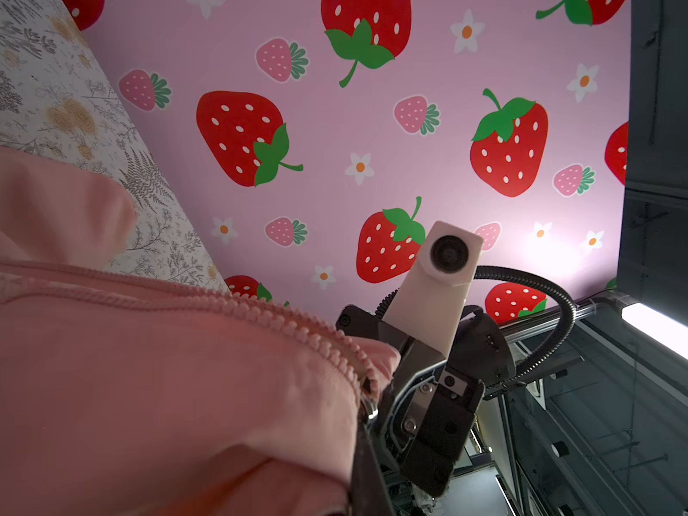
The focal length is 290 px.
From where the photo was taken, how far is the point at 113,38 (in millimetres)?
548

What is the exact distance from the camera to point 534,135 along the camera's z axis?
0.62 metres

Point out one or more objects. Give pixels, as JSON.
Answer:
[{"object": "pink zipper teeth", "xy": [294, 322]}]

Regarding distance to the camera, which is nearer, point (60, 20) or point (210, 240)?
point (60, 20)

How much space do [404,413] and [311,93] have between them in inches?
23.00

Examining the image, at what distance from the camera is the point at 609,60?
1.896ft

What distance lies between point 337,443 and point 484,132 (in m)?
0.68

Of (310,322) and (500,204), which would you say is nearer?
(310,322)

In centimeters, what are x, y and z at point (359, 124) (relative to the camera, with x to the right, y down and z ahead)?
(3.1, -25.6, 60.7)

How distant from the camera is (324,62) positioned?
57.0 cm

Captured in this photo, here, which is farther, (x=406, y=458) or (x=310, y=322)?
(x=406, y=458)

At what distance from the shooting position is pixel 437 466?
0.509 feet

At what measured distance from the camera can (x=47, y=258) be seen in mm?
284

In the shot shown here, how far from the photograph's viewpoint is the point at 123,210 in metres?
0.36

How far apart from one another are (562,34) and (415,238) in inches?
17.70

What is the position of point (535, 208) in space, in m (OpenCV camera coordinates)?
(0.450, -0.106, 0.678)

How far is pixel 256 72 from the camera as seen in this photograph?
0.57 meters

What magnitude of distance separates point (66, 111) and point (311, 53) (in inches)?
15.53
